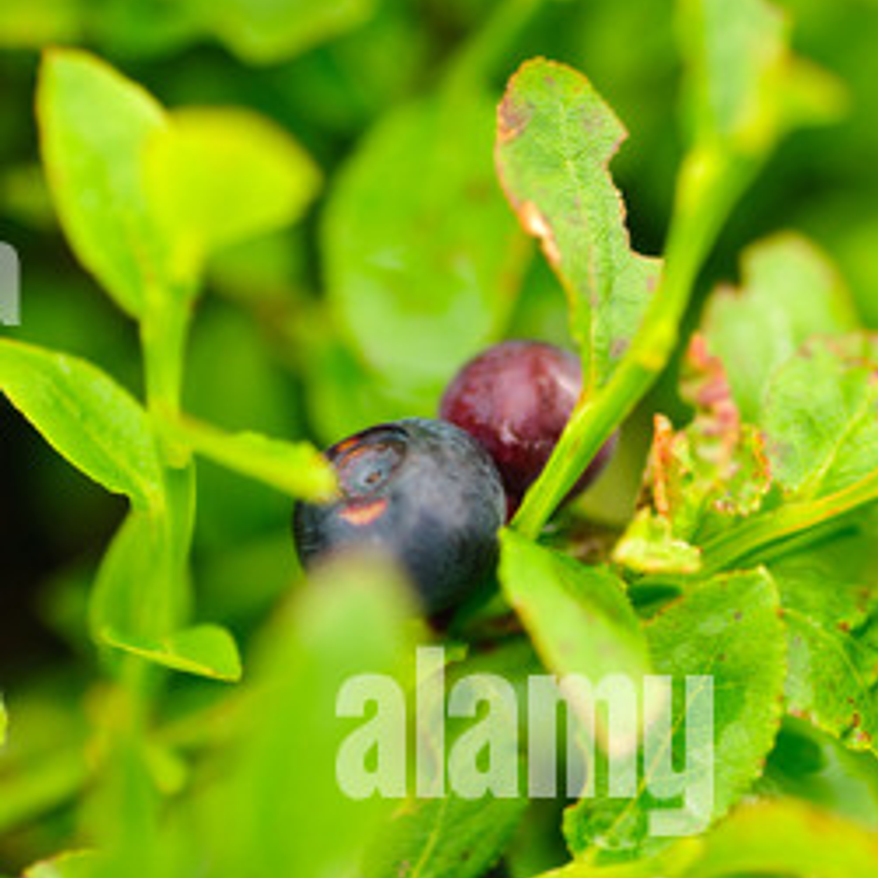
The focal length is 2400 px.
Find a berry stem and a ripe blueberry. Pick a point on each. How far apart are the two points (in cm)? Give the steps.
Berry stem: at (655, 334), depth ≈ 8.4 cm
Ripe blueberry: at (411, 508), depth ≈ 9.0 cm
Offset in the image plane ≈ 1.0 cm
Depth offset = 9.0 − 8.4 = 0.6 cm
Straight-line distance = √(offset in the image plane² + depth offset²) = √(1.0² + 0.6²) = 1.2 cm
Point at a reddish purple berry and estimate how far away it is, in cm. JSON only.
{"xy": [519, 411], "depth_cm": 9.8}
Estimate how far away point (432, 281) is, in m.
0.13
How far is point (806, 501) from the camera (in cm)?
9.6
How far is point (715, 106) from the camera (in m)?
0.08
